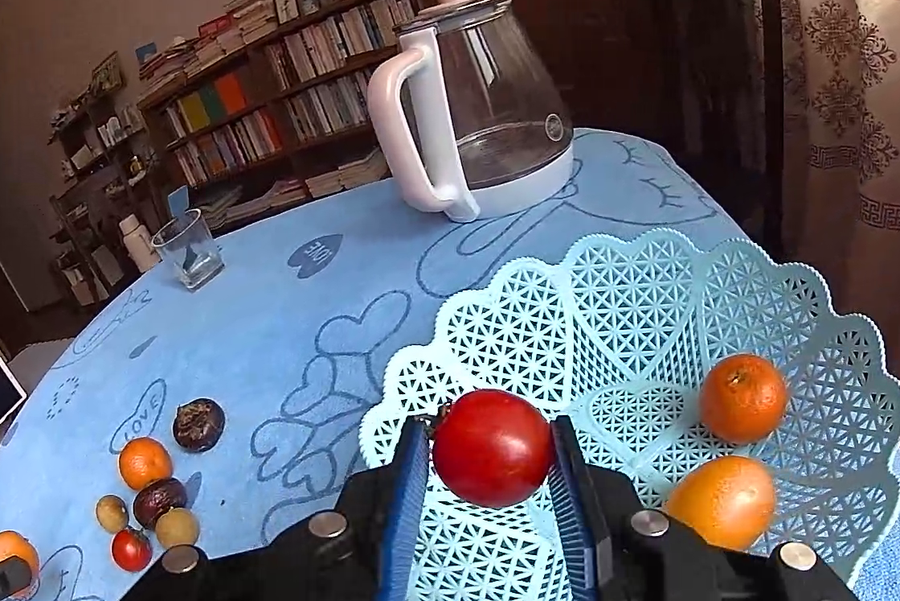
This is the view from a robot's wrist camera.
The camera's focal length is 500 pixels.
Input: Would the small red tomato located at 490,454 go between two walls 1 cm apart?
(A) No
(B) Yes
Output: (A) No
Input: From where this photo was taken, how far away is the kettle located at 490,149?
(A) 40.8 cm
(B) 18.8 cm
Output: (A) 40.8 cm
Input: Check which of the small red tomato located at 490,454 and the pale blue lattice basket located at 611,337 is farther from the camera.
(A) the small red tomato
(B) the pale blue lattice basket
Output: (B) the pale blue lattice basket
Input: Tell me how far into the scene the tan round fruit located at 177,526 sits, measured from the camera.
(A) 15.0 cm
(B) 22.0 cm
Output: (B) 22.0 cm
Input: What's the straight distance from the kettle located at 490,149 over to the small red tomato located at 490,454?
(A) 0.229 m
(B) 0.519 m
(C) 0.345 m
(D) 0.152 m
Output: (C) 0.345 m
